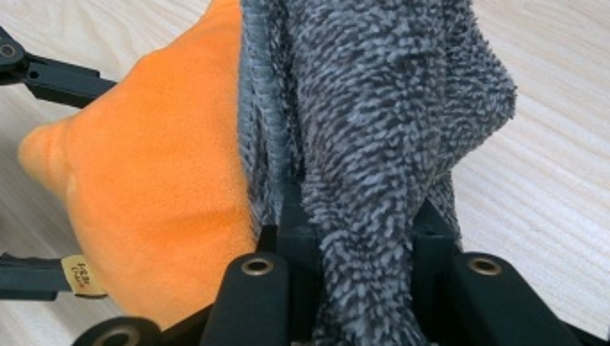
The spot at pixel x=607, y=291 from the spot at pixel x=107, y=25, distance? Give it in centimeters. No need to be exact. 33 centimeters
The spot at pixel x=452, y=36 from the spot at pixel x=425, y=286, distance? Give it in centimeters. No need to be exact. 6 centimeters
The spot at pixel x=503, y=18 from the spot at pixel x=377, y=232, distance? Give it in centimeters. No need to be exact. 23 centimeters
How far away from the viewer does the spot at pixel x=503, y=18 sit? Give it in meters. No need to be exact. 0.24 meters
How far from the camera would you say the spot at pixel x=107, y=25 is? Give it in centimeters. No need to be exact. 27 centimeters
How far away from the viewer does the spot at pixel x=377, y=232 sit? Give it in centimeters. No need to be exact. 8 centimeters
